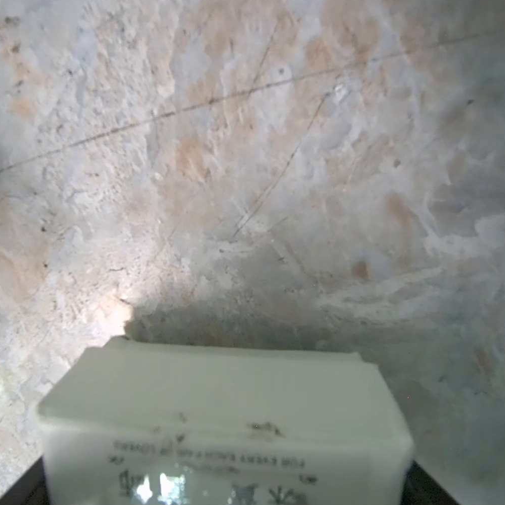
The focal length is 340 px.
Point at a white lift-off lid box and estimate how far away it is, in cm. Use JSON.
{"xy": [191, 437], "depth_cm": 6.4}
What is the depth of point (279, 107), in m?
0.089
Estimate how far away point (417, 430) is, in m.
0.098
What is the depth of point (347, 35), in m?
0.084
